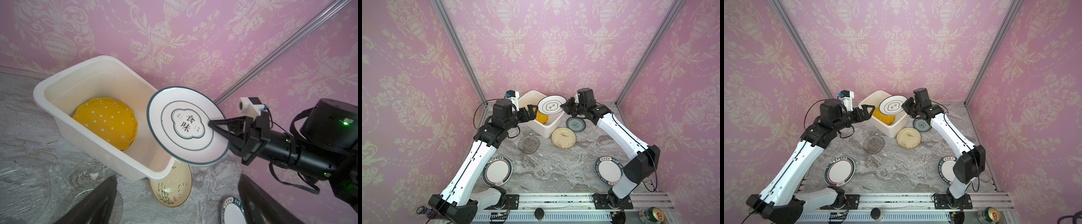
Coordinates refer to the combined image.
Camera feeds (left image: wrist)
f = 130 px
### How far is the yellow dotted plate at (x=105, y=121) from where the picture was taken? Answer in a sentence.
The yellow dotted plate at (x=105, y=121) has a depth from the camera of 43.0 cm.

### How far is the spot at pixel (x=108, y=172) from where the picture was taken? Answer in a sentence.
The spot at pixel (x=108, y=172) has a depth from the camera of 38.7 cm.

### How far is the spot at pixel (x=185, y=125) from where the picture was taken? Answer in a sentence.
The spot at pixel (x=185, y=125) has a depth from the camera of 26.3 cm.

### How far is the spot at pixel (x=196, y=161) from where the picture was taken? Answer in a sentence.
The spot at pixel (x=196, y=161) has a depth from the camera of 21.2 cm.

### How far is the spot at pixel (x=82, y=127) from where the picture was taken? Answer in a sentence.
The spot at pixel (x=82, y=127) has a depth from the camera of 25.1 cm.

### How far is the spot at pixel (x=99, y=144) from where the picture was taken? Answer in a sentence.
The spot at pixel (x=99, y=144) has a depth from the camera of 25.6 cm.

